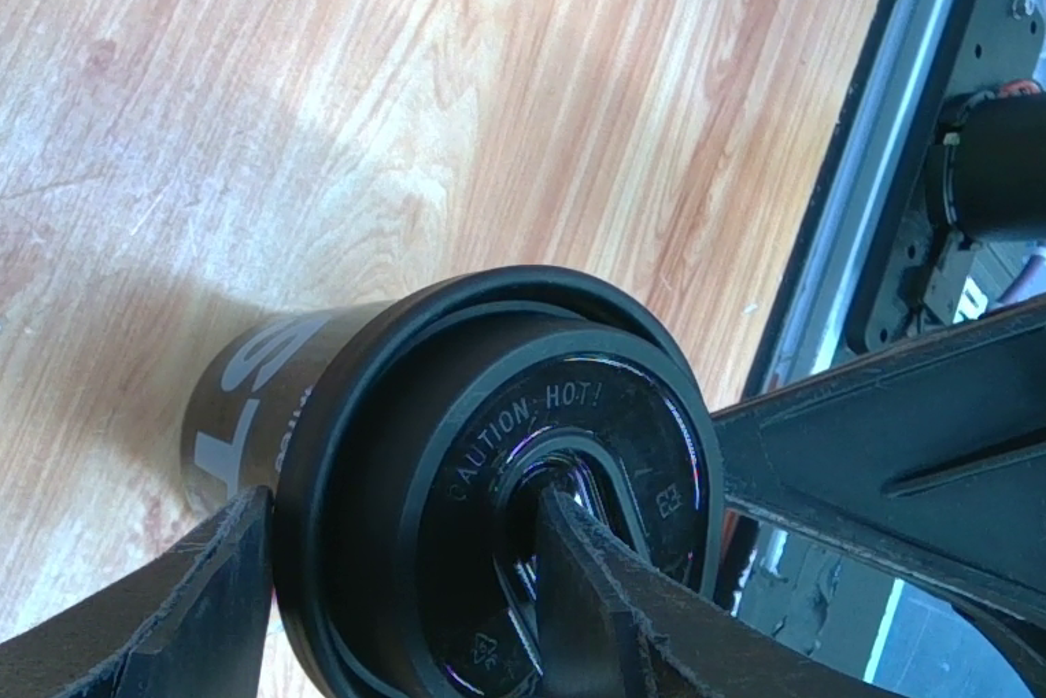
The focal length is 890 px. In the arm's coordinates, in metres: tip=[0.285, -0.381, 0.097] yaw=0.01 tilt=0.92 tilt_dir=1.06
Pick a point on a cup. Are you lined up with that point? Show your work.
Cup: pixel (451, 458)
Where the gripper would land if lowered vertically: (400, 518)
Error right in the image ≈ -0.003 m
Error up in the image ≈ 0.013 m
Image right, in the arm's axes = (cos(yaw), sin(yaw)) = (cos(0.01), sin(0.01)) = (1.000, 0.010)
Image up, in the arm's axes = (-sin(yaw), cos(yaw)) = (-0.010, 1.000)
Move = error right · image right + error up · image up = -0.003 · (1.000, 0.010) + 0.013 · (-0.010, 1.000) = (-0.003, 0.013) m
New position = tip + move = (0.285, -0.381) + (-0.003, 0.013) = (0.282, -0.368) m
Length of the move = √((-0.003)² + 0.013²) = 0.013 m
Lined up (within 0.02 m)? 0.013 < 0.02, so yes
